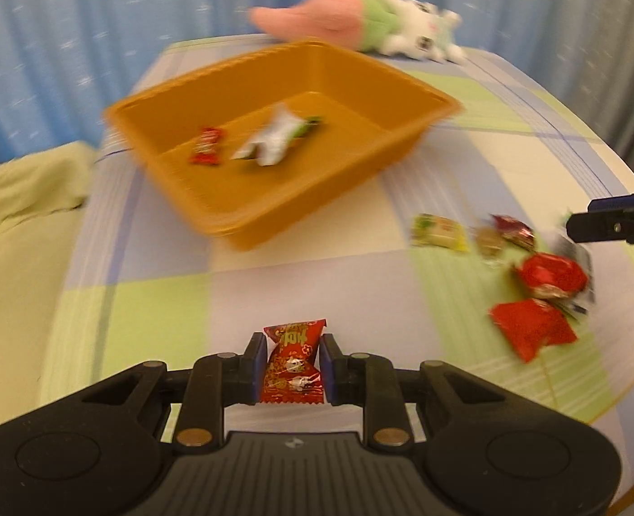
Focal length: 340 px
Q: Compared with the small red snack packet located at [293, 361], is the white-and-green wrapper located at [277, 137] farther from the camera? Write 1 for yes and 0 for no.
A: 1
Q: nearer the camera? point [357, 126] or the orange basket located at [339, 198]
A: The orange basket located at [339, 198] is nearer.
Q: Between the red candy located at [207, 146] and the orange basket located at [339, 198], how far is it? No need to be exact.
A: Roughly 13 centimetres.
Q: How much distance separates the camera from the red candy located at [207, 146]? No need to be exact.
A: The depth is 29 centimetres.
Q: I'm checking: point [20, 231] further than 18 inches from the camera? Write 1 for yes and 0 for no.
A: 1
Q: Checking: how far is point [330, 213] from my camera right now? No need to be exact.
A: About 27 centimetres from the camera.
